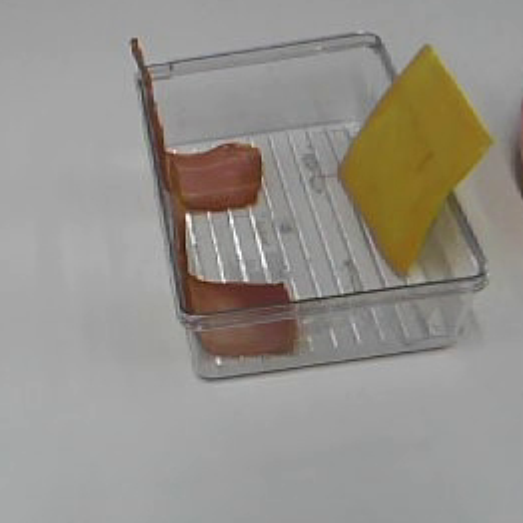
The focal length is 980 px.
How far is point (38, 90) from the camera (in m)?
0.614
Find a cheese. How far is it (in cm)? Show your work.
Position in the image: (424, 138)
Edges: (368, 225), (458, 86)
Span in pixels = sqrt((458 - 368)**2 + (225 - 86)**2) = 166 px
True span ~ 7.9 cm
Distance from the camera = focal length * true span / span in pixels = 980 * 7.9 / 166 = 46.6 cm
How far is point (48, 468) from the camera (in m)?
0.431
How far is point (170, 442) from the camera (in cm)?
43.5
